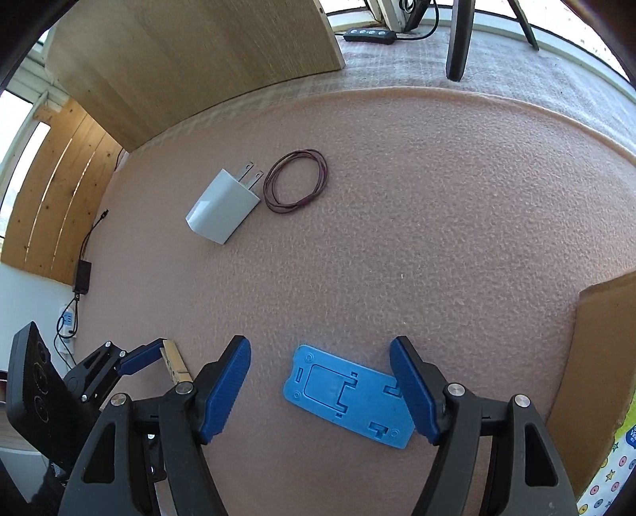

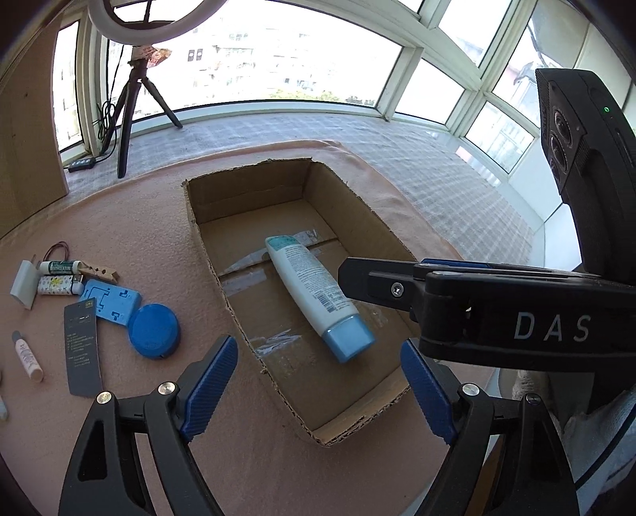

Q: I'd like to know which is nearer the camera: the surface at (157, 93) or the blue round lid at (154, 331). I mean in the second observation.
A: The blue round lid at (154, 331).
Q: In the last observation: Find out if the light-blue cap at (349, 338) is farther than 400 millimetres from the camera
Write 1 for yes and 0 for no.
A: 0
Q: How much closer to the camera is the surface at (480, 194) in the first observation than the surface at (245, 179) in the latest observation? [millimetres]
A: 139 millimetres.
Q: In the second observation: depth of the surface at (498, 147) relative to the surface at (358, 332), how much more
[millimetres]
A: ~840 millimetres.
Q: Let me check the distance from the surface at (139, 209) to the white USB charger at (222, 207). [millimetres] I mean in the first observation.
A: ~242 millimetres.
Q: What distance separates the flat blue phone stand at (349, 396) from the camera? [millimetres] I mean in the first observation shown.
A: ~118 millimetres.
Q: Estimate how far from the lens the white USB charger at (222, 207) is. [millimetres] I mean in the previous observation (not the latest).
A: ~158 millimetres.
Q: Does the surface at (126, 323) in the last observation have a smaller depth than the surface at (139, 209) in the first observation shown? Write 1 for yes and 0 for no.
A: 1
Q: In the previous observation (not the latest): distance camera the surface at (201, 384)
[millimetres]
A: ~76 millimetres.
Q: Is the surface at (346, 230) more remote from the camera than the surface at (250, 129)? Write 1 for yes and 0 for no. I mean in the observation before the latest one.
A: 0
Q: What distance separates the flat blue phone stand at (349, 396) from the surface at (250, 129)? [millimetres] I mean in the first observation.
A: ~248 millimetres.
